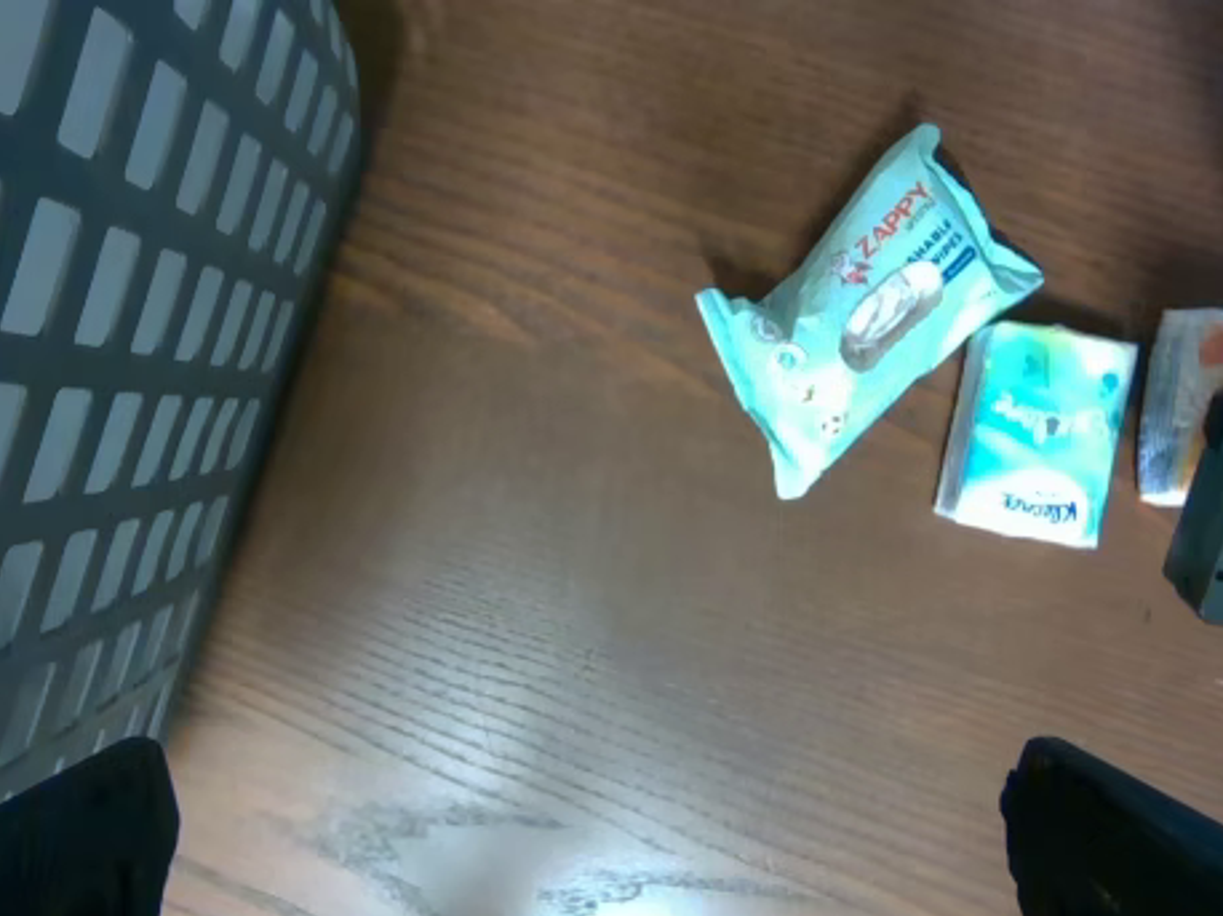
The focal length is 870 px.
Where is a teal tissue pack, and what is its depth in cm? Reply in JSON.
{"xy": [1045, 383], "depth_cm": 30.3}
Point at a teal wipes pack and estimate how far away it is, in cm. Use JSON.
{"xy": [909, 279], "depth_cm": 29.6}
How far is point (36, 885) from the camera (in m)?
0.08
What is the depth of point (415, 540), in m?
0.35
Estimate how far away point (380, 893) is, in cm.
35.8
